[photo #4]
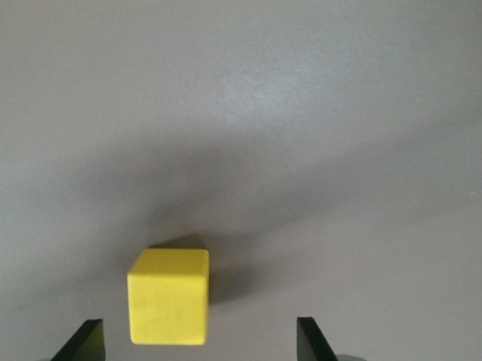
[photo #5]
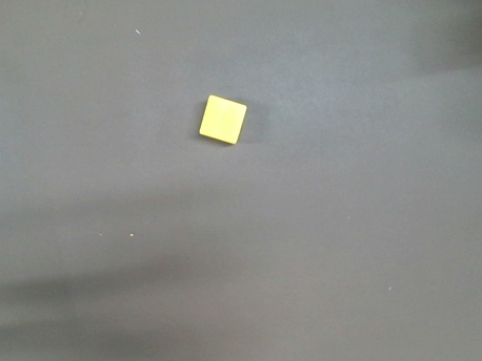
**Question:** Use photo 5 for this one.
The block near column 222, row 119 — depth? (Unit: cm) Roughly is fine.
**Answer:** 51 cm

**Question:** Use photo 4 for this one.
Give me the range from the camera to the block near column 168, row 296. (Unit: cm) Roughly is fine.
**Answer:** 21 cm

